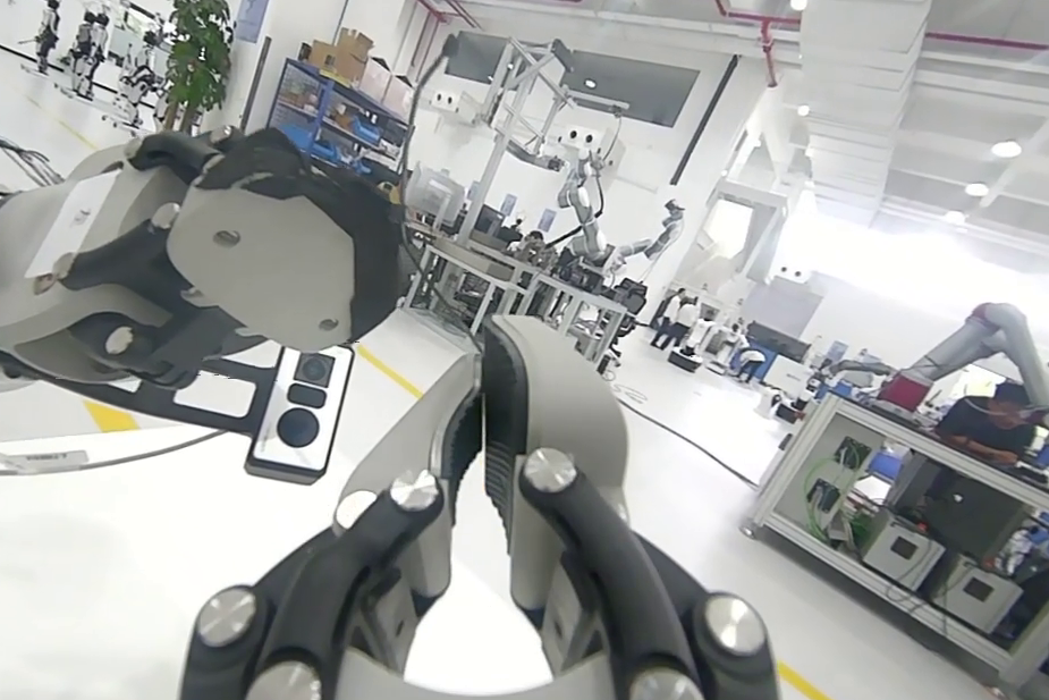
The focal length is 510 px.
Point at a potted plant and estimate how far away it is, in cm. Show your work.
Pixel: (202, 24)
Endpoints: (169, 57), (230, 61)
Size in the image = √((230 - 169)² + (61 - 57)²) = 61 px
True size ≈ 54.0 cm
Distance from the camera = focal length × true size / size in the image = 510 × 54.0 / 61 = 451.5 cm
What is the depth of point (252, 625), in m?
0.07
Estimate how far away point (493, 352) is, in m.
0.11
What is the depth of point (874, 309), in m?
5.88
